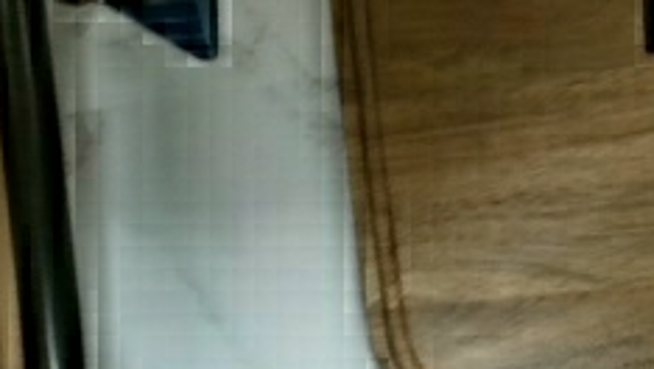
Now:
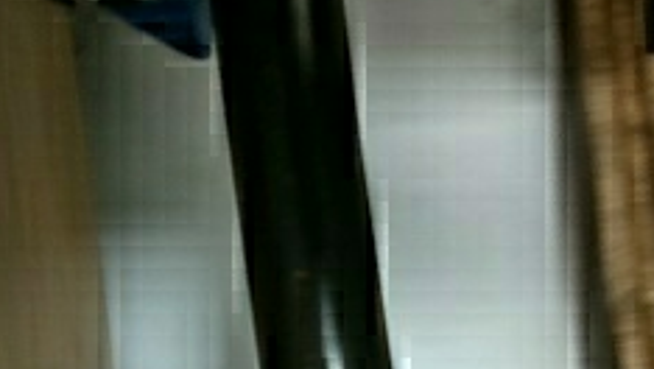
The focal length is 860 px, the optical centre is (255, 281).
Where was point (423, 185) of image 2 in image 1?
[278, 243]
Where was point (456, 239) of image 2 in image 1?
[297, 273]
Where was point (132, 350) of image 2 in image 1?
[117, 339]
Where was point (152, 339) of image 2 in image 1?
[128, 333]
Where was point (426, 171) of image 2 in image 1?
[279, 235]
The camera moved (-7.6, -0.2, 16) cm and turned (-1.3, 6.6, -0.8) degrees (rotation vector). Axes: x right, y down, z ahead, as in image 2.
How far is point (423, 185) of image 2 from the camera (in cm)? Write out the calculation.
In image 1: (278, 243)
Lens distortion: small
Without the rotation = (278, 243) rotated by (1.3, -6.6, 0.8) degrees = (179, 223)
Shift in x = 179 − 423 = -244 px
Pixels from centre = 179 − 255 = -76 px
Depth = (focal length × move right − pixels from centre × move ahead) / shift = (860 × (-7.6) − (-76) × 16) / (-244) = (-6536 − (-1216)) / (-244) = -5320 / (-244) = 21.8 cm
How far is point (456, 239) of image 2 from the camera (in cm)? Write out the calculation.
In image 1: (297, 273)
Lens distortion: small
Without the rotation = (297, 273) rotated by (1.3, -6.6, 0.8) degrees = (198, 253)
Shift in x = 198 − 456 = -258 px
Pixels from centre = 198 − 255 = -57 px
Depth = (focal length × move right − pixels from centre × move ahead) / shift = (860 × (-7.6) − (-57) × 16) / (-258) = (-6536 − (-912)) / (-258) = -5624 / (-258) = 21.8 cm
